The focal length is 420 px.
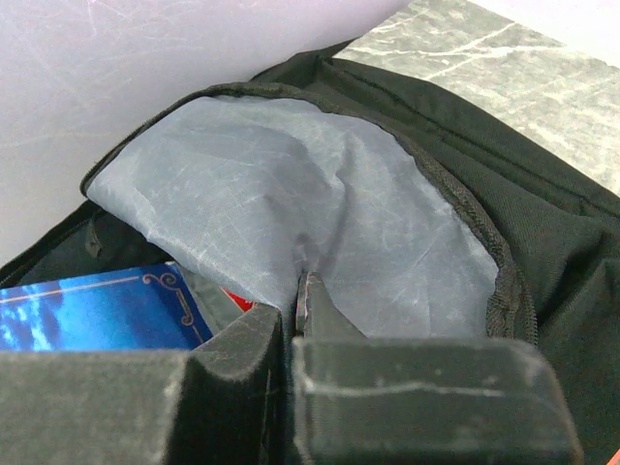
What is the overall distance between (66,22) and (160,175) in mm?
223

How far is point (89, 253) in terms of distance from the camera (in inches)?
11.45

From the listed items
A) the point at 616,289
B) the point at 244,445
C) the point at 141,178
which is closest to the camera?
the point at 244,445

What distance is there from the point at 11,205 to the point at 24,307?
0.269 meters

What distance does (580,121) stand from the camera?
0.353 metres

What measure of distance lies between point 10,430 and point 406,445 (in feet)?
0.092

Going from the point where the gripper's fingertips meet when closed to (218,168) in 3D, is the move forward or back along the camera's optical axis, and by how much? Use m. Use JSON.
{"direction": "forward", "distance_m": 0.038}

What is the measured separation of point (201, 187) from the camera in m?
0.179

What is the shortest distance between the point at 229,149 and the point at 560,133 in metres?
0.299

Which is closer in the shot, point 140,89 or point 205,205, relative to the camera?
point 205,205

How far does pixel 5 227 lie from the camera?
398mm

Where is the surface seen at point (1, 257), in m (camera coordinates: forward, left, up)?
(0.413, 0.303, -0.024)

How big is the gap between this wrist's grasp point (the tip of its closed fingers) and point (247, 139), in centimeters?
9.0

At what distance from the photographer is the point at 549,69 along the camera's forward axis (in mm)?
389

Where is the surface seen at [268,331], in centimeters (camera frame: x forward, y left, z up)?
(8.9, 0.9, -2.1)

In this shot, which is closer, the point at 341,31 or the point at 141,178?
the point at 141,178

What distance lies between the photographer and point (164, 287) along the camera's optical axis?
216 mm

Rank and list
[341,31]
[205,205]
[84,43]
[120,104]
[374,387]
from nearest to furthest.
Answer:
[374,387], [205,205], [84,43], [120,104], [341,31]

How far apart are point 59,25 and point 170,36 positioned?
8.8 cm

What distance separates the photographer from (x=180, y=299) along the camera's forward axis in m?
0.216

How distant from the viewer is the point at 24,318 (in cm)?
17.4

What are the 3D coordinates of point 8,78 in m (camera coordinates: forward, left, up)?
(0.328, 0.235, 0.120)

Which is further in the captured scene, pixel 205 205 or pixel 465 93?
pixel 465 93

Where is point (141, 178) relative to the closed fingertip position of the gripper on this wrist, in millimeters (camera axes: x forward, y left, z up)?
(53, 78, 44)

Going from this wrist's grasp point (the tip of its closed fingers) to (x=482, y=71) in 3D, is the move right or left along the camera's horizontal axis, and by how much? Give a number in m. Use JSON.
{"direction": "right", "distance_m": 0.173}

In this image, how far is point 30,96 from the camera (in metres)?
0.344
